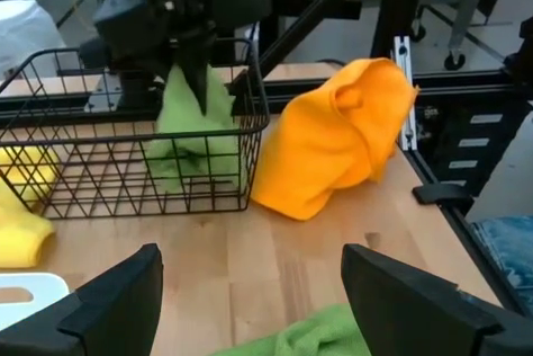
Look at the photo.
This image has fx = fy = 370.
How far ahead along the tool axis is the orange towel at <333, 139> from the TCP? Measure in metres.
0.267
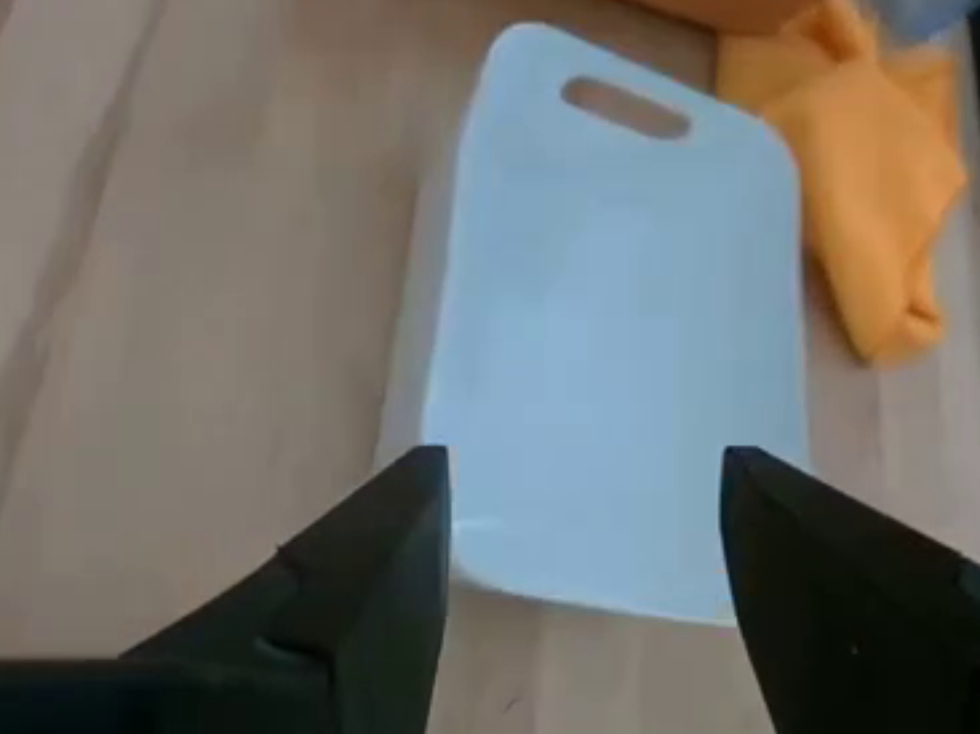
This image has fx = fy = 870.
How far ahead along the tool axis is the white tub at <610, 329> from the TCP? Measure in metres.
0.260
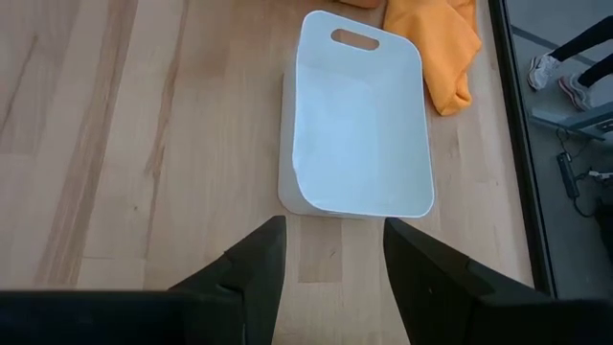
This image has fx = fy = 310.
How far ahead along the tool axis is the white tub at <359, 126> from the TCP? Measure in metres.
0.280
